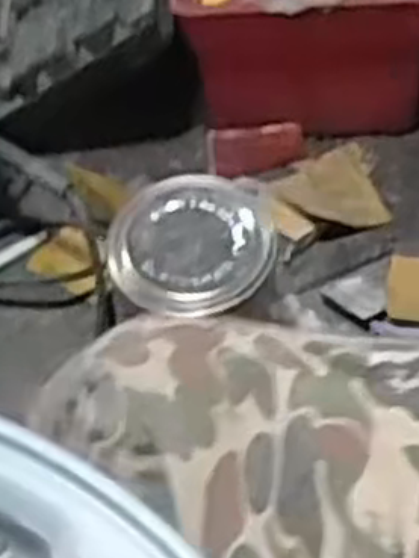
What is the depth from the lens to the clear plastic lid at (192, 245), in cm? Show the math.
Edge pixels: (105, 244), (278, 243)
True size across the view ≈ 10.9 cm
Size in pixels = √((278 − 105)² + (244 − 243)²) = 173 px
Focal length ≈ 1140 px
Depth = focal length × true size / size in pixels = 1140 × 10.9 / 173 = 71.8 cm
